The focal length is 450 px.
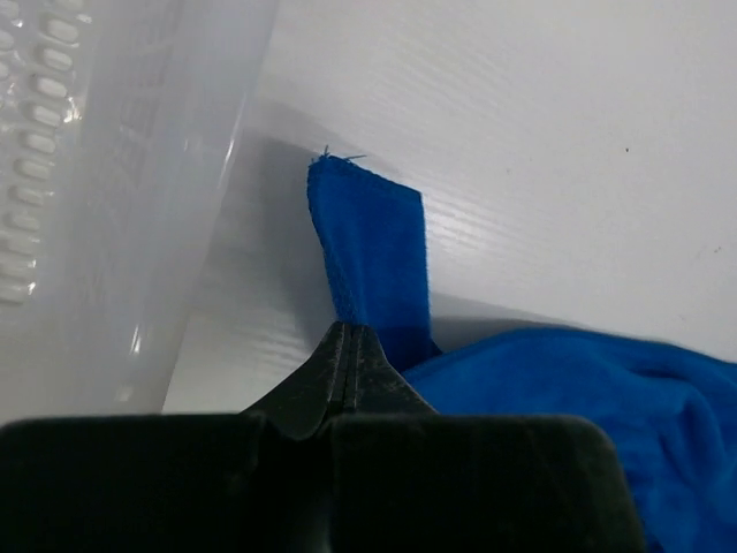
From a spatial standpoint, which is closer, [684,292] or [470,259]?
[470,259]

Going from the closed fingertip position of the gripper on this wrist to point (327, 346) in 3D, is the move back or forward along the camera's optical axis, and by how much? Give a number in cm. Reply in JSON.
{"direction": "back", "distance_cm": 3.1}

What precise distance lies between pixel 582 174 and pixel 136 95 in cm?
21.1

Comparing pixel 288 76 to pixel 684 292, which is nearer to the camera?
pixel 288 76

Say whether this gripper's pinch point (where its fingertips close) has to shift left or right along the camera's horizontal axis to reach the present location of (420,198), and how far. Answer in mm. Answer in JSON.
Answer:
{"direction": "right", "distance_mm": 28}

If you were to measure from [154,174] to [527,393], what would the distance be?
0.214 metres

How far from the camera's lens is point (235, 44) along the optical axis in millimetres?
166

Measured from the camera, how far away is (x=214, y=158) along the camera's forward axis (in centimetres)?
17.4

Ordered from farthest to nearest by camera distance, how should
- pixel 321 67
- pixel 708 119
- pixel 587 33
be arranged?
pixel 708 119 > pixel 587 33 > pixel 321 67

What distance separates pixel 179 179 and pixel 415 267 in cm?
10.6

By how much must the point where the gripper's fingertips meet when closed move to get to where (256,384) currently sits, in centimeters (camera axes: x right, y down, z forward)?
(-4.7, 3.0, 5.8)

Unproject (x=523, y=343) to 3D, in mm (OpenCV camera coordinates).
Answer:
(82, 33, 243)

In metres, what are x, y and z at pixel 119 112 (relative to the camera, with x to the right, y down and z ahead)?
(-0.090, -0.061, 0.158)

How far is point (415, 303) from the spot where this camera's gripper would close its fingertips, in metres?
0.068

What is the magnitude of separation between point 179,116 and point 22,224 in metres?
0.067

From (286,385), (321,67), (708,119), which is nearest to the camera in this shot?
(286,385)

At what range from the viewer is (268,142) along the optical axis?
179 mm

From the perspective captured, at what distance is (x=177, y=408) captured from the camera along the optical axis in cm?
19.8

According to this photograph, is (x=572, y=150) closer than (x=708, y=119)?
Yes

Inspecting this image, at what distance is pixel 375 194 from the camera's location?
7.64 inches

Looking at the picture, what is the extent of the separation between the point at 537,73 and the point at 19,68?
0.676ft

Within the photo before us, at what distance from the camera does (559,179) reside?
233 mm

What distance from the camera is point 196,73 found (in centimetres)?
16.4

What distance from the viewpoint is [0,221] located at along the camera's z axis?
0.155 m

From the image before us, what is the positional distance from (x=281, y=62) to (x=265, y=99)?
0.015 metres

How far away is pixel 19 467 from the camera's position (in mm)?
32

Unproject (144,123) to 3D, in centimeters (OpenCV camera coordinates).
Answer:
(-8.3, -5.8, 16.2)
